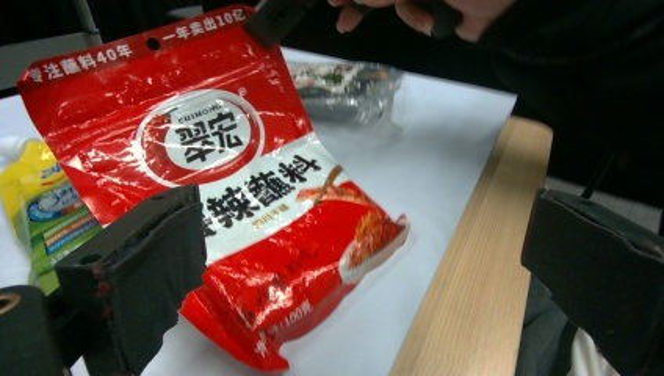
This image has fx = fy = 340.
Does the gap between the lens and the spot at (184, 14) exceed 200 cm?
no
